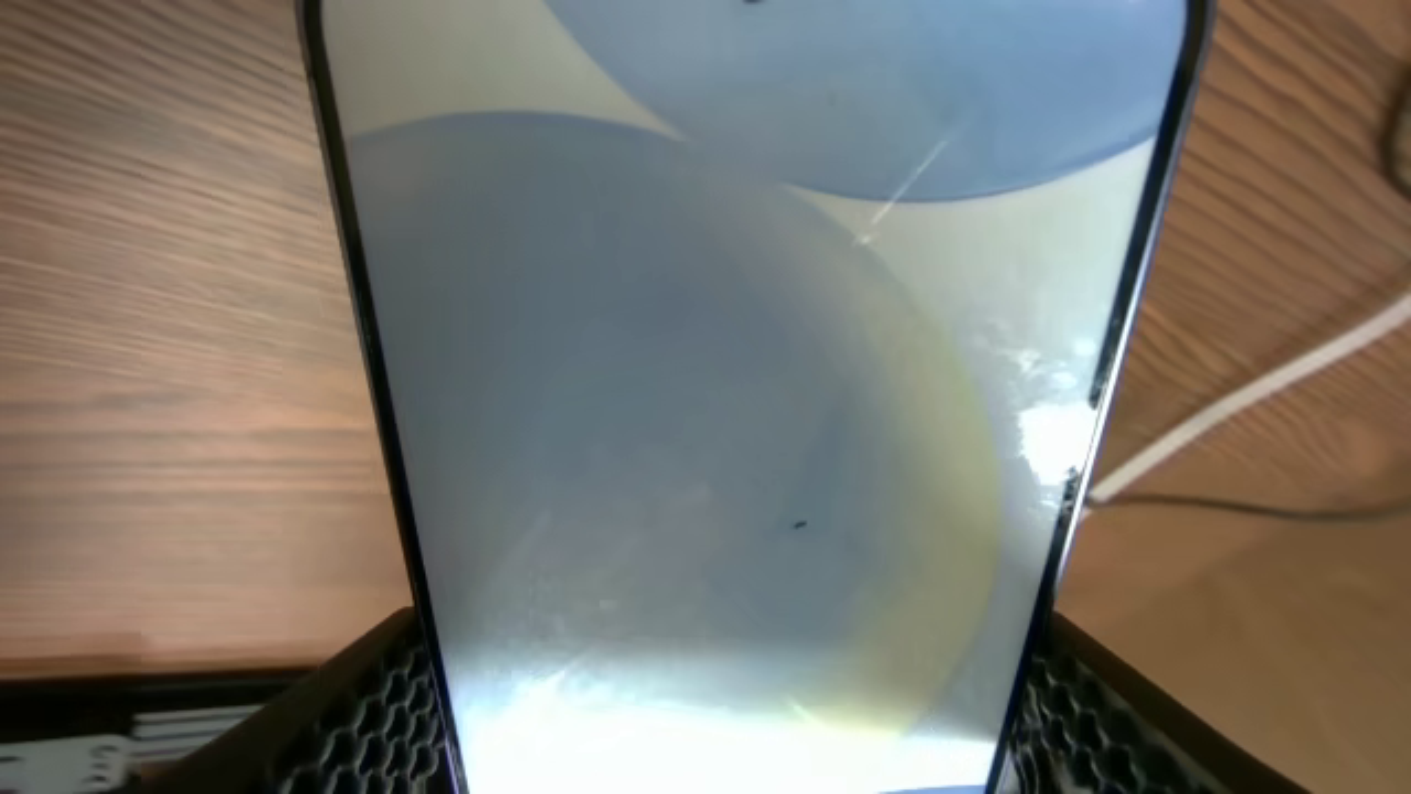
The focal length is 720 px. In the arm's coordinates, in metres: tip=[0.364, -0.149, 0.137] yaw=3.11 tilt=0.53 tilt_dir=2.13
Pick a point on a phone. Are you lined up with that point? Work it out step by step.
Phone: pixel (746, 228)
Going straight down, the gripper lands at: (699, 652)
Error right in the picture ~ 0.010 m
Error up in the picture ~ 0.054 m
Picture right, in the arm's axes = (cos(yaw), sin(yaw)) = (cos(3.11), sin(3.11)) = (-1.000, 0.032)
Picture up, in the arm's axes = (-sin(yaw), cos(yaw)) = (-0.032, -1.000)
Move = error right * picture right + error up * picture up = 0.010 * (-1.000, 0.032) + 0.054 * (-0.032, -1.000) = (-0.012, -0.054) m
Target = tip + move = (0.364, -0.149) + (-0.012, -0.054) = (0.352, -0.203) m
Length of the move = sqrt((-0.012)**2 + (-0.054)**2) = 0.055 m
Lined up (within 0.02 m)? 0.055 >= 0.02, so no
